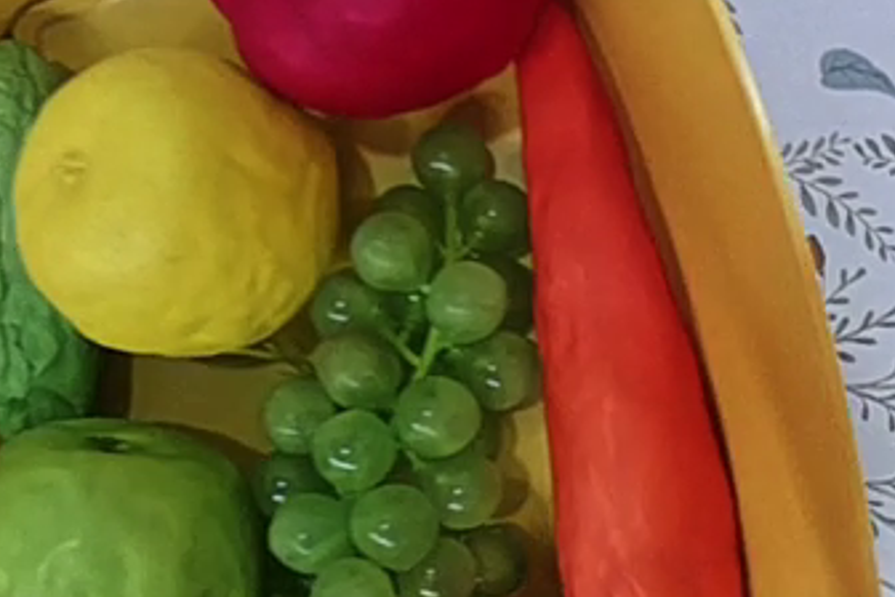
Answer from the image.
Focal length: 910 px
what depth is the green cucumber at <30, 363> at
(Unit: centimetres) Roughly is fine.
about 23 cm
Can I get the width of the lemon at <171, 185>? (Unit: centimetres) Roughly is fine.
about 7 cm
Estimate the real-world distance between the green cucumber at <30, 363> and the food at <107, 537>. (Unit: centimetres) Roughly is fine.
about 7 cm
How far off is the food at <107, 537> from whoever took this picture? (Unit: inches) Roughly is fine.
about 7 in
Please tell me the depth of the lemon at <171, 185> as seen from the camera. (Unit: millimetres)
about 182 mm
